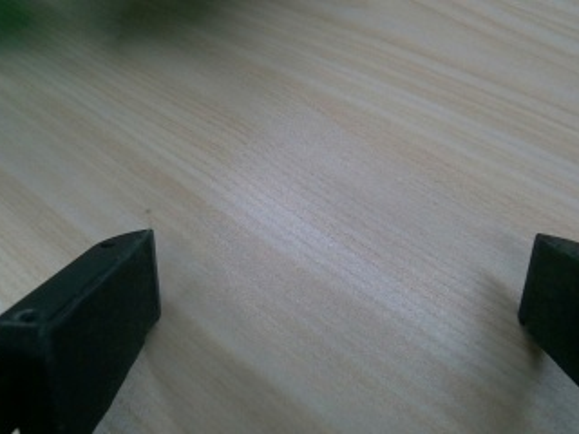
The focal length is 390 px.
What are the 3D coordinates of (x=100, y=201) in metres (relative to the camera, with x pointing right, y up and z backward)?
(-0.055, 0.004, -0.115)

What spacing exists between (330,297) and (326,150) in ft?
0.152

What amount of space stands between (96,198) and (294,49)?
85 mm

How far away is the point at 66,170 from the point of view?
0.121 m

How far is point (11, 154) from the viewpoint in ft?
0.408

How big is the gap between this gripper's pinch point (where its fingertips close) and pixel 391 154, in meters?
0.034

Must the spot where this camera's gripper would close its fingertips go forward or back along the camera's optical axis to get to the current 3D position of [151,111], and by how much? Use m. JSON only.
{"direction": "forward", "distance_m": 0.019}

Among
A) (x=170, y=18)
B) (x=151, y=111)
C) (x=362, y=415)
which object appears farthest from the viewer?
(x=170, y=18)

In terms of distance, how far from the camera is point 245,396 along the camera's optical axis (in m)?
0.091

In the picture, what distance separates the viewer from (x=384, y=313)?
0.323 ft

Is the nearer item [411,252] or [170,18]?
[411,252]

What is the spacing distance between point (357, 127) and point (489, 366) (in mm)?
77

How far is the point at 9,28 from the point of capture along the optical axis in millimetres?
152

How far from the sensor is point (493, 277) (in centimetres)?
10.2

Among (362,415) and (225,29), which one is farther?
(225,29)

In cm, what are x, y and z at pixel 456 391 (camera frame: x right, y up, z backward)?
(3.9, -4.1, -9.0)

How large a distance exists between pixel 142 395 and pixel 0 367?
0.147 ft

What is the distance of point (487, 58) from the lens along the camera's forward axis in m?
0.139

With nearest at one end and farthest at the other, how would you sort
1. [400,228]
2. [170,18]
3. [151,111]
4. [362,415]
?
[362,415], [400,228], [151,111], [170,18]

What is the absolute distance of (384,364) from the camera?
93mm

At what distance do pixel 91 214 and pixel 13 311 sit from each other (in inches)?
2.50

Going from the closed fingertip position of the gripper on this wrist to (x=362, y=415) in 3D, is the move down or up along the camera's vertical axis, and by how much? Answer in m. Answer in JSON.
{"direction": "down", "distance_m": 0.038}

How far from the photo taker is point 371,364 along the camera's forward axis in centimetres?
9.3

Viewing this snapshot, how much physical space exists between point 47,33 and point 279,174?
4.34 inches

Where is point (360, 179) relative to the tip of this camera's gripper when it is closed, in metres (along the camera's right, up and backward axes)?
(0.010, 0.017, -0.005)

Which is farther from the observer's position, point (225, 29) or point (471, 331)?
point (225, 29)

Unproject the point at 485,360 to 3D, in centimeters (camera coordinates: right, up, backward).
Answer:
(4.7, -3.5, -9.3)
